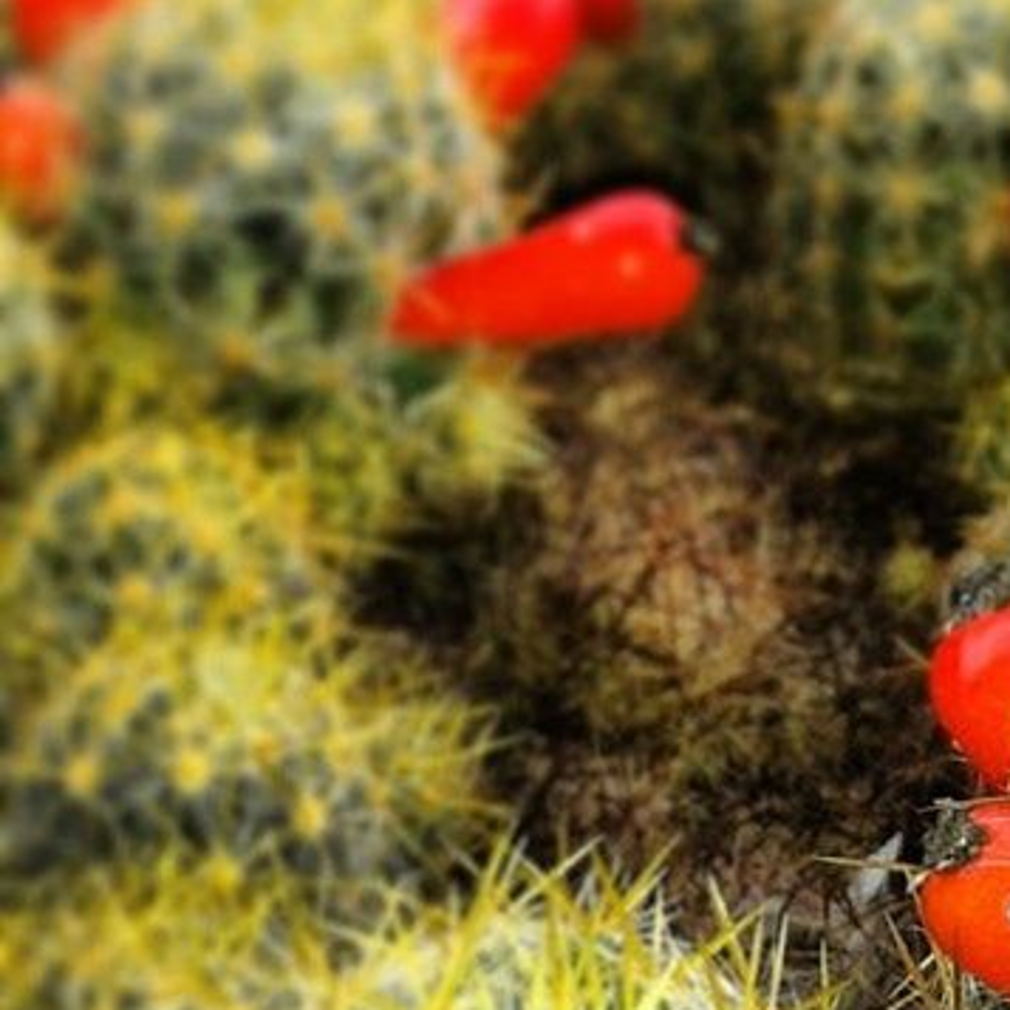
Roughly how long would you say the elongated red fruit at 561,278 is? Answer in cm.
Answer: 1.7 centimeters, roughly.
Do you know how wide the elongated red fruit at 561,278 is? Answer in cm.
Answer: Approximately 0.7 centimeters.
